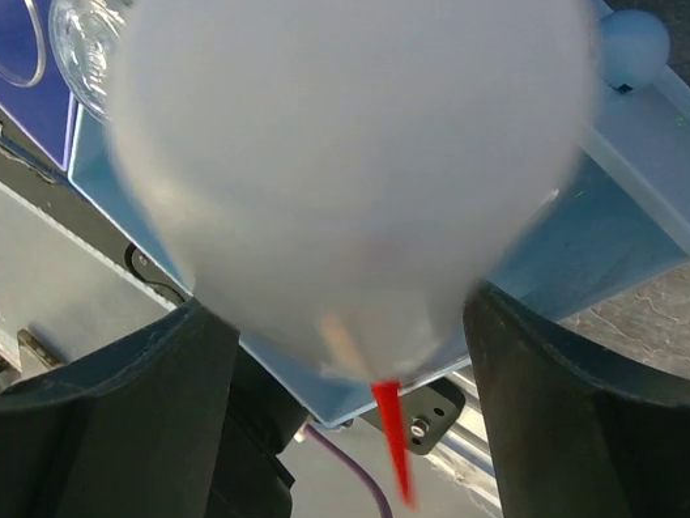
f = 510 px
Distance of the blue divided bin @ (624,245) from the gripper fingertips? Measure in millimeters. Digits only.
73
